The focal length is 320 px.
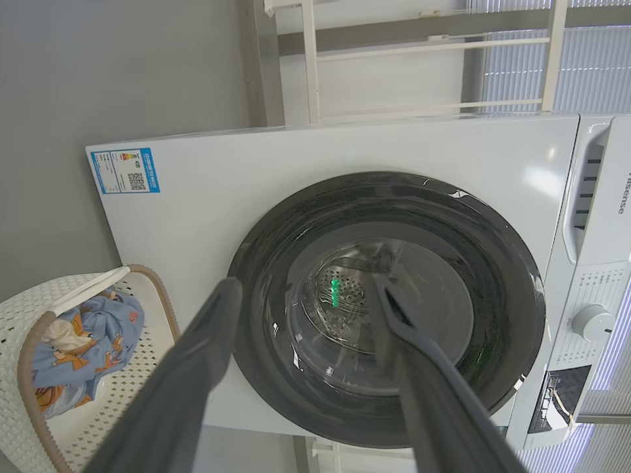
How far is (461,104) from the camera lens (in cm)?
92.8

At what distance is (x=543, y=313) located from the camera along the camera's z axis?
1.392ft

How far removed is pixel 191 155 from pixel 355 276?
0.30 metres

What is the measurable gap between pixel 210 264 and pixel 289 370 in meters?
0.22

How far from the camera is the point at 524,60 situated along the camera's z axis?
2.924 ft

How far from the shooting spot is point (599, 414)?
54.21 inches

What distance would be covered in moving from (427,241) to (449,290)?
0.10 metres

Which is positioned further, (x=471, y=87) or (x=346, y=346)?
(x=471, y=87)

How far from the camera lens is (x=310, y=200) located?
1.353 ft

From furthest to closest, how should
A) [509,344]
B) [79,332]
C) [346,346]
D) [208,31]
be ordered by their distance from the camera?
[208,31], [346,346], [509,344], [79,332]

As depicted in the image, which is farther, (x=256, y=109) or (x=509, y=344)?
(x=256, y=109)

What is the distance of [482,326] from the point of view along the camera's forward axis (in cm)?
46.6

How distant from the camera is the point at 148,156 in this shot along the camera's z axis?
45.0 cm

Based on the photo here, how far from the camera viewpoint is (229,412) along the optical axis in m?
0.66

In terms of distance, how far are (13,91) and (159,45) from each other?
33.3 centimetres

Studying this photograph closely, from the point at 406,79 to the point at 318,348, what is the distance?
31.42 inches

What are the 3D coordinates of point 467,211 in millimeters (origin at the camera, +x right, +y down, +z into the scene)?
(180, -29, 390)

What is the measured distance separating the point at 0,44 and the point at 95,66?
14.6 cm

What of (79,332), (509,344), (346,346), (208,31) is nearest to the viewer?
(79,332)

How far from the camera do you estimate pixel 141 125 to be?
22.84 inches

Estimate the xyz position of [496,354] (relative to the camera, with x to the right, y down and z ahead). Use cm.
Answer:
(25.4, 16.7, 46.4)

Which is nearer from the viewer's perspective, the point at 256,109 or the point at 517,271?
the point at 517,271

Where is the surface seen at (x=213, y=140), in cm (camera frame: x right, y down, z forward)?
(-13.5, -12.6, 42.6)
